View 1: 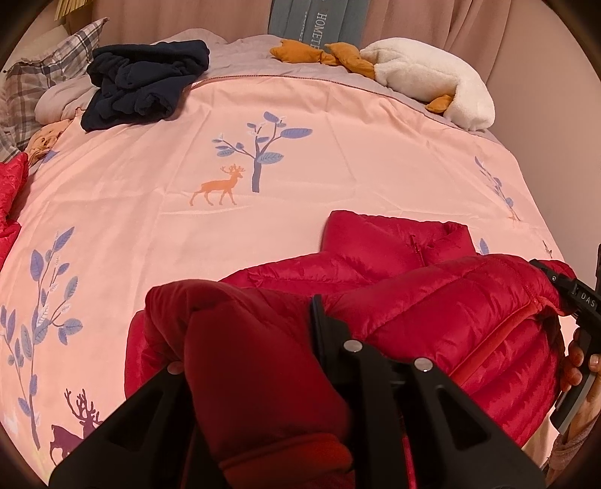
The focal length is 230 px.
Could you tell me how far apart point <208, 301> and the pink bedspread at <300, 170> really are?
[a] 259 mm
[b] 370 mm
a
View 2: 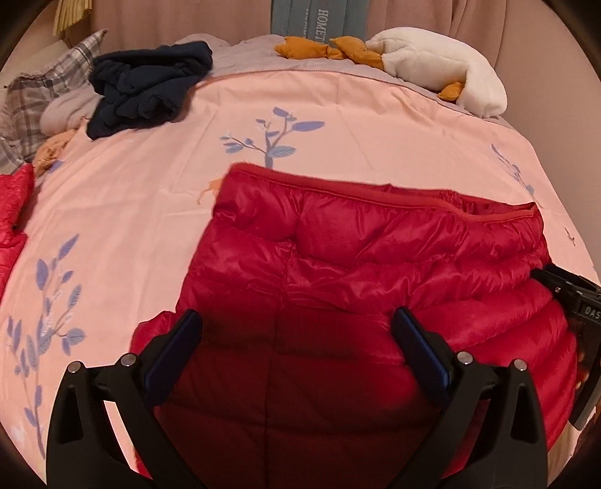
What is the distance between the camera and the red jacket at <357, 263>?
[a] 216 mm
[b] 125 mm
b
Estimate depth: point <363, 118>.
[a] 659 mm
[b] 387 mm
b
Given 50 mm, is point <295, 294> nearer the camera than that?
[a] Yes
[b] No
b
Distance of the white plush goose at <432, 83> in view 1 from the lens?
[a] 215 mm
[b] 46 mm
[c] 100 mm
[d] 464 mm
d
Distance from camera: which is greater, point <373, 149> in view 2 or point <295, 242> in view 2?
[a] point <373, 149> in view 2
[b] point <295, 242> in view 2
a
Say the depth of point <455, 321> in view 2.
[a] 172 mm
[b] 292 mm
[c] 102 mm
c
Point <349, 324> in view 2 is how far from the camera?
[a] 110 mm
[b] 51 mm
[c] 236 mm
a
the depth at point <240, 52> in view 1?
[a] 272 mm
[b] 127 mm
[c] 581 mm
c
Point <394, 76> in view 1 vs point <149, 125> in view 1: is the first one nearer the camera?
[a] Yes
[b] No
b
